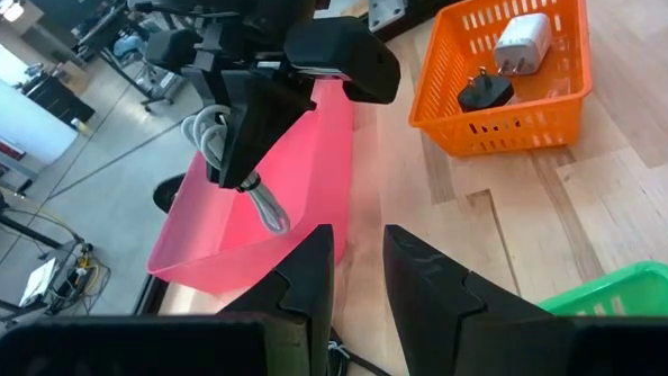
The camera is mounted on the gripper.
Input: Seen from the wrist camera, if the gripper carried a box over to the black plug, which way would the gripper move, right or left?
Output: Right.
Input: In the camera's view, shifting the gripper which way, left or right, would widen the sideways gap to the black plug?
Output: Left.
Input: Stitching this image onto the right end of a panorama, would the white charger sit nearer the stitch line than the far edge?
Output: No.
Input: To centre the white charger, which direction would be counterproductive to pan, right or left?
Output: Left.
